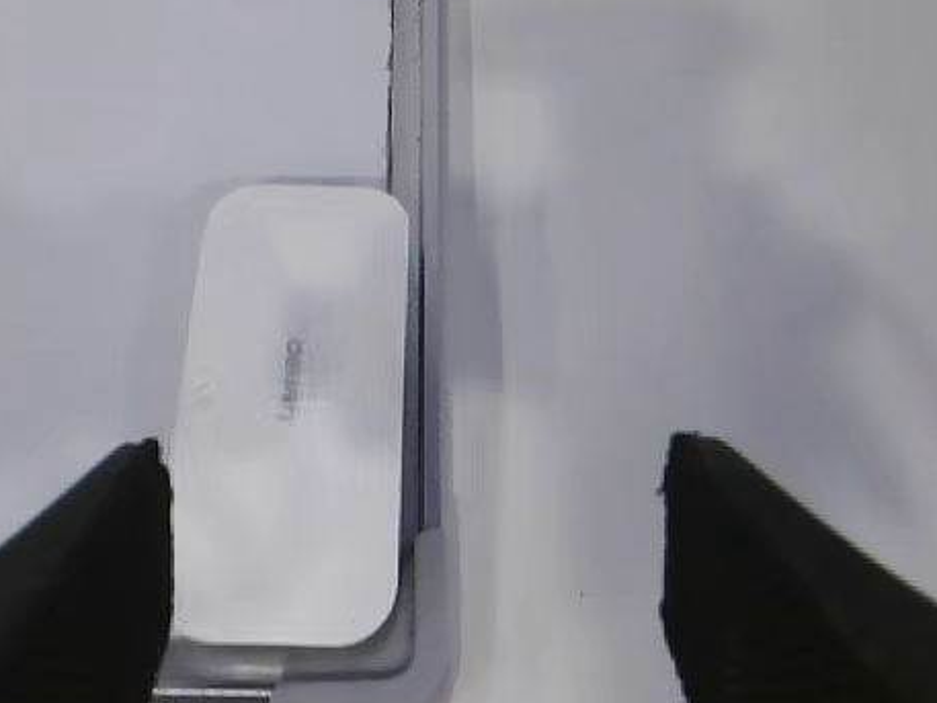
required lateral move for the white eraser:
Left.
